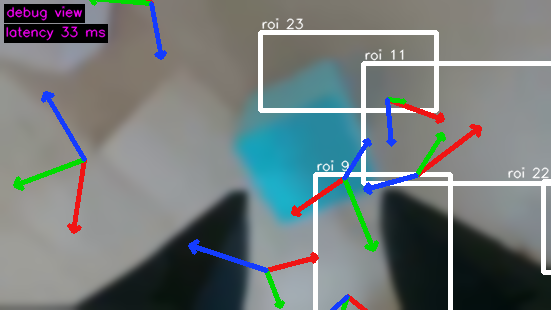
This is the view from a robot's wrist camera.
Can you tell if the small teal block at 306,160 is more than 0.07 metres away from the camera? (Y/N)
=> Y
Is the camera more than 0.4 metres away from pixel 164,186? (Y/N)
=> N
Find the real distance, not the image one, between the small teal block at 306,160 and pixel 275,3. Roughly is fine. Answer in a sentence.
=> It comes to 0.05 metres.
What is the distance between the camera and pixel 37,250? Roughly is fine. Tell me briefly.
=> Estimated at 0.18 metres.
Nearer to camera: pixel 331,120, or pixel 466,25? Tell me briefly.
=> Pixel 331,120, it seems.
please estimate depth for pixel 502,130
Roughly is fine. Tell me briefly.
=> Looks like 0.14 metres.
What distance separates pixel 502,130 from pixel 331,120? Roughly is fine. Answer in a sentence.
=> I'd say 0.07 metres.
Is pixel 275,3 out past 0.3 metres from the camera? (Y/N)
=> N
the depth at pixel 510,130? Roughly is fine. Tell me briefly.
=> 0.14 metres or so.
